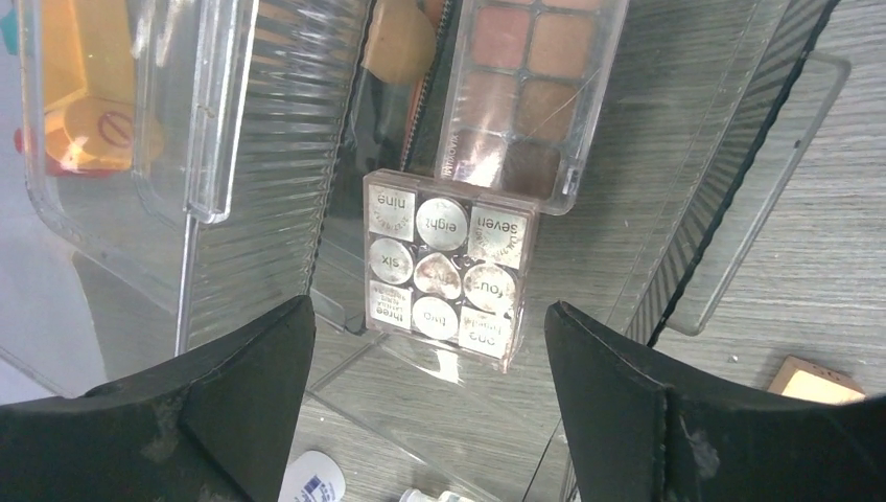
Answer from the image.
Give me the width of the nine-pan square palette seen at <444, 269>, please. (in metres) About 0.062 metres
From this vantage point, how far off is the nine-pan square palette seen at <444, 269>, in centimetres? About 16.7 centimetres
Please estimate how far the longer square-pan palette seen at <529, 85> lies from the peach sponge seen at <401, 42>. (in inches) About 2.3 inches
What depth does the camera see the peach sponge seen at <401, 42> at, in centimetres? About 17.9 centimetres
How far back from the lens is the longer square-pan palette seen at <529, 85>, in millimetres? About 158 millimetres
